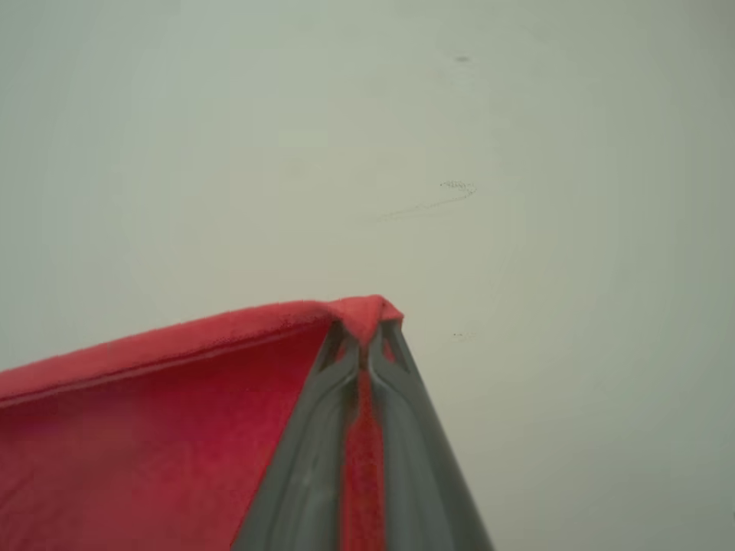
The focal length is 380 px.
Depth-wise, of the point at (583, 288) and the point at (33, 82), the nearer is the point at (583, 288).
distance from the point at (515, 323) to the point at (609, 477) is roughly 13.5 cm
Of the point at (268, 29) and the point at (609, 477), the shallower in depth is the point at (609, 477).
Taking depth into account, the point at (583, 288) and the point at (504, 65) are 20.9 cm apart.
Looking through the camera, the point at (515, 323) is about 31.8 cm away.
